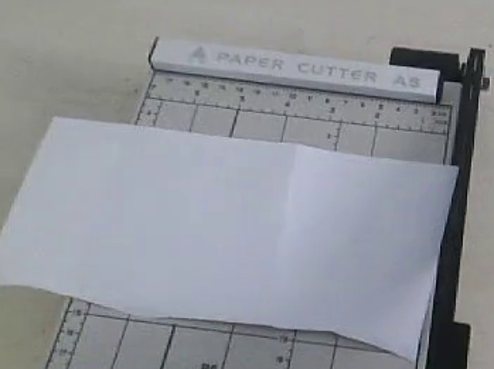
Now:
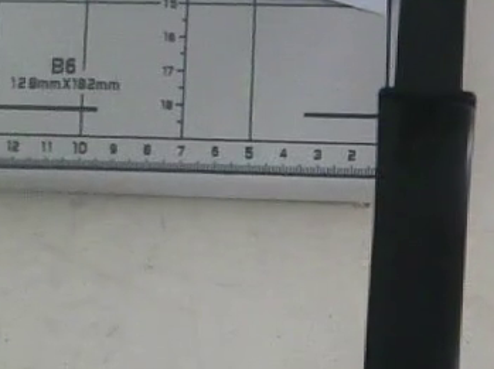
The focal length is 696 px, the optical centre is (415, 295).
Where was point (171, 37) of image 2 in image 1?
[280, 359]
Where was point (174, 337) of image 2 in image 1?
out of view
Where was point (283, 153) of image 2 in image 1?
out of view
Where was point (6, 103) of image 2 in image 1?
out of view
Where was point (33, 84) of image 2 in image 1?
out of view
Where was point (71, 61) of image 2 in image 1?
[214, 367]
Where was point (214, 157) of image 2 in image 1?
out of view
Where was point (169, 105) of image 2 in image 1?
out of view
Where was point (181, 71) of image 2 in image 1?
out of view
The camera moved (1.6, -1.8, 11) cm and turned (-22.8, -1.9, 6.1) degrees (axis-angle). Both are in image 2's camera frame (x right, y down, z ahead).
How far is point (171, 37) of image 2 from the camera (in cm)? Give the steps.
In image 1: (280, 359)
Lens distortion: small
With the camera's turn undone = (280, 359) rotated by (22.8, 1.9, -6.1) degrees = (292, 90)
Shift in x = 292 - 171 = 121 px
Pixels from centre = 292 - 415 = -123 px
Depth = (focal length × move right - pixels from centre × move ahead) / shift = (696 × 1.6 - (-123) × 11) / 121 = (1113.6 - (-1353)) / 121 = 2466.6 / 121 = 20.4 cm
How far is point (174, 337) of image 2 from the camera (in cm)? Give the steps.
In image 1: out of view, so can't triangulate
Depth ≈ 24.2 cm
